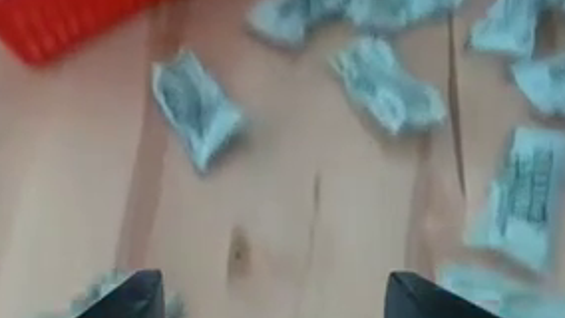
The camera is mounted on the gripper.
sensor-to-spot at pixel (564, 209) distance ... 25 cm
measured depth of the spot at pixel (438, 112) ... 26 cm
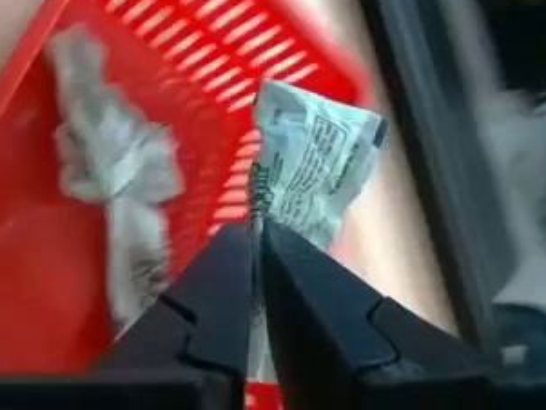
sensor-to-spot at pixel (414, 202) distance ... 34 cm
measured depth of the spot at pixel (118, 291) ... 18 cm
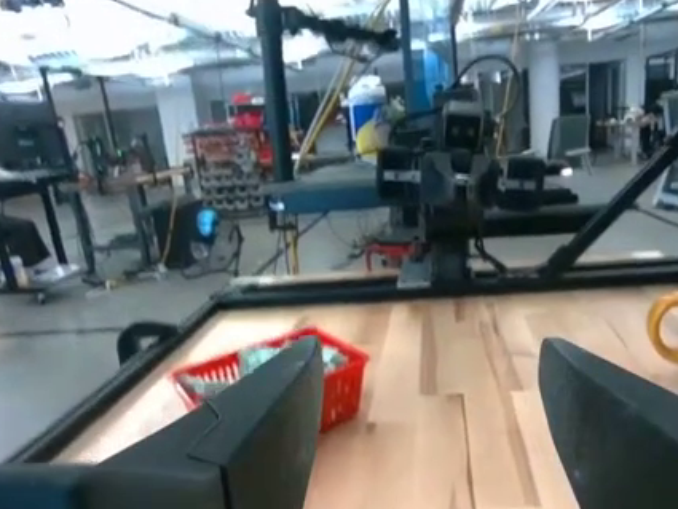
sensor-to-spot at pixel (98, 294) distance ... 307 cm
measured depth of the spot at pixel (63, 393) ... 210 cm
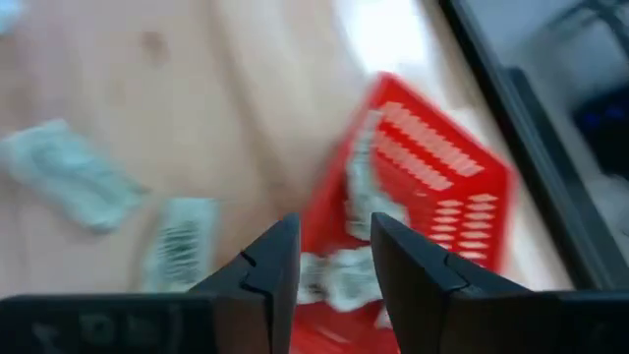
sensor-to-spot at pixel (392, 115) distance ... 20 cm
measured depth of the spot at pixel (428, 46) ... 30 cm
